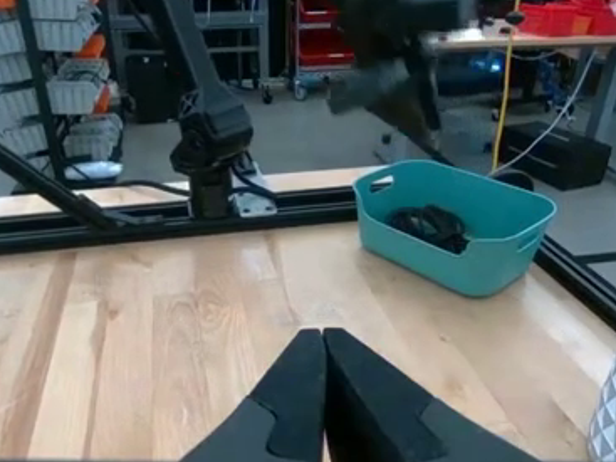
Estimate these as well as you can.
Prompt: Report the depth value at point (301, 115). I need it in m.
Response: Approximately 4.03 meters

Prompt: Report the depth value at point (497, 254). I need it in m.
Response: Approximately 0.54 meters

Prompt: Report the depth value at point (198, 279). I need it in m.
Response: Approximately 0.59 meters

